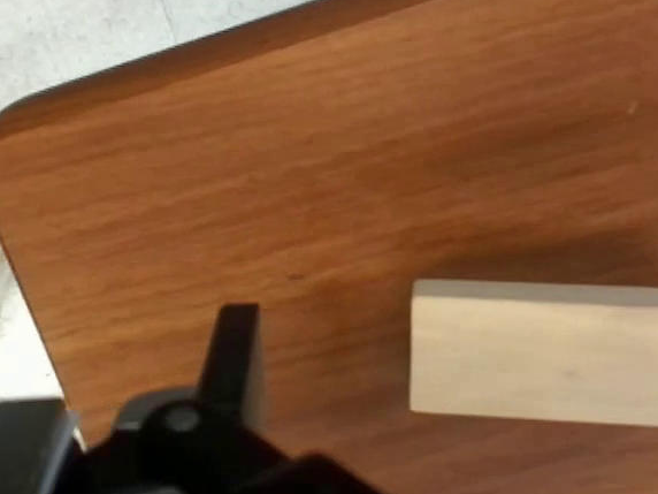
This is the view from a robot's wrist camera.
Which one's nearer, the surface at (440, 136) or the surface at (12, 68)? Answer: the surface at (440, 136)
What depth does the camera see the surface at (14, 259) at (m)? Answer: about 0.23 metres
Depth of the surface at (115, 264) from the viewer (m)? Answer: about 0.22 metres
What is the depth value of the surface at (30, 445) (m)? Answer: about 0.11 metres
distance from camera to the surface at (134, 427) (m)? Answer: about 0.11 metres
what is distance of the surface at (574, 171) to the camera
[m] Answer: about 0.19 metres
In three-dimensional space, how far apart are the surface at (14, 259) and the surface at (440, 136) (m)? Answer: about 0.12 metres
